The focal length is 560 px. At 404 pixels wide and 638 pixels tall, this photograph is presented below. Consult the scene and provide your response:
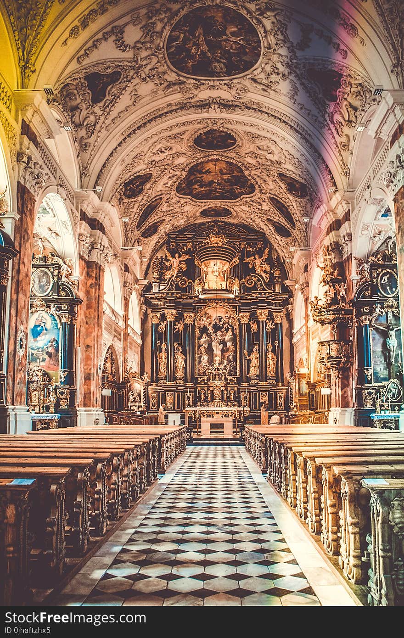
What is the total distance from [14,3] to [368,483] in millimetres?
10661

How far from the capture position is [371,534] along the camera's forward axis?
12.4 feet

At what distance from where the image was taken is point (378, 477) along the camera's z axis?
13.6ft

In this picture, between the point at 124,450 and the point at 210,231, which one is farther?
the point at 210,231

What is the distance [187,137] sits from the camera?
1825cm

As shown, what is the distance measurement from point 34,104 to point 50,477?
341 inches

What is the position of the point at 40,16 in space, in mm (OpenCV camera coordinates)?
(-3057, -5735, 10680)

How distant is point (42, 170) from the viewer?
1174 centimetres

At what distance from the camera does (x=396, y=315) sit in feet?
49.0

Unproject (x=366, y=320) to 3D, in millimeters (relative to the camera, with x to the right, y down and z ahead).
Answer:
(4068, 28, 13977)

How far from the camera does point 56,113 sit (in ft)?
42.5

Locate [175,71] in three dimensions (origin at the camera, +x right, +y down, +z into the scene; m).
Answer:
(-0.69, -6.32, 14.38)

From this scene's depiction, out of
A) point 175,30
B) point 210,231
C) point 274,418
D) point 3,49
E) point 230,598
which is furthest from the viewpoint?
point 210,231

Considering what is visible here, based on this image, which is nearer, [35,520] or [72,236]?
[35,520]

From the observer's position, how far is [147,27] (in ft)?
41.7

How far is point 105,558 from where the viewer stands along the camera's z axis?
4.78 metres

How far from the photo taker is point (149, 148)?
59.1 ft

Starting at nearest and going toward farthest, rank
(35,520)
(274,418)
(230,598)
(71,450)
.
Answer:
(230,598)
(35,520)
(71,450)
(274,418)

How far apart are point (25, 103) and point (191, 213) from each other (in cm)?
1502

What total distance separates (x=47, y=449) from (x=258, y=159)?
15753mm

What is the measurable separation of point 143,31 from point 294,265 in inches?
536

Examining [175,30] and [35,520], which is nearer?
[35,520]

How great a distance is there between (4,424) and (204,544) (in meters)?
5.26
